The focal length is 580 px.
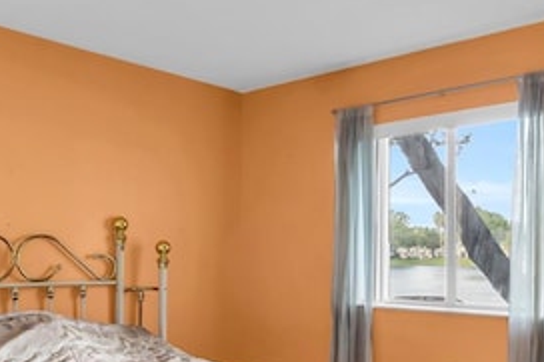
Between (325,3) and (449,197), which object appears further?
(449,197)

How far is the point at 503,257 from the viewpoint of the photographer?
10.9ft

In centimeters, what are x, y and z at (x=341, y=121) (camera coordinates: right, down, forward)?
(47, -38, 398)

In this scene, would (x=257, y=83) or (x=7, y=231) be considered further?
(x=257, y=83)

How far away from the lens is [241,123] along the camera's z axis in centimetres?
474

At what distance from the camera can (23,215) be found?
3.40 metres

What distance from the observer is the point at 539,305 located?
294cm

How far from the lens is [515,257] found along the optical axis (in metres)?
3.08

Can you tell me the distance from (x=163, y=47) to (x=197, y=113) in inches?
30.7

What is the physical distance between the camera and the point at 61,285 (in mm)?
3453

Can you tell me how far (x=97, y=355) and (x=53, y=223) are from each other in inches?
40.2

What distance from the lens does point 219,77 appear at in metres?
4.36

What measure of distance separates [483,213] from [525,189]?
0.39 meters

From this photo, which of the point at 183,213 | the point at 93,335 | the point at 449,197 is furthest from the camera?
the point at 183,213

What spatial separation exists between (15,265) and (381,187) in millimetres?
2304

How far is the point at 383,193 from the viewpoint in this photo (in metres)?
3.94

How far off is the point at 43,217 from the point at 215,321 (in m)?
1.53

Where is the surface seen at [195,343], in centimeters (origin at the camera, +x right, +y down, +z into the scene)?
(-56, 121, 422)

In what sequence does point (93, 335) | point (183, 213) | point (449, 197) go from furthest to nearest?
1. point (183, 213)
2. point (449, 197)
3. point (93, 335)

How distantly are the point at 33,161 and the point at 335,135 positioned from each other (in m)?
1.91

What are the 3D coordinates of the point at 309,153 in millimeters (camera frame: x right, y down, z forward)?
(271, -179, 4230)

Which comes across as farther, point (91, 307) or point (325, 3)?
point (91, 307)

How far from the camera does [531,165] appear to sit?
3.08 meters
